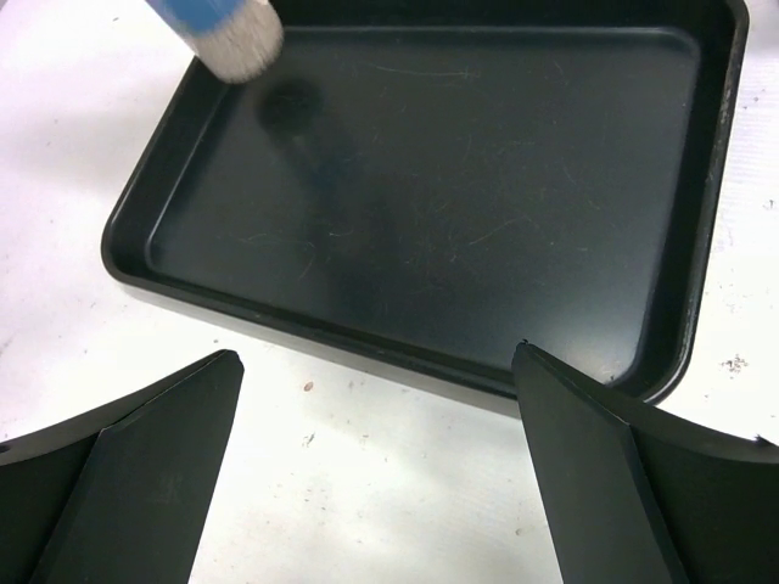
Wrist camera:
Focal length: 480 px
**Question:** How should I move, left or right, to get my gripper in line with the tray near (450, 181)?
**Answer:** right

**Question:** Would the gripper still be short of the tray after advancing 35 cm in the direction it points? Reply YES or NO.
**Answer:** NO

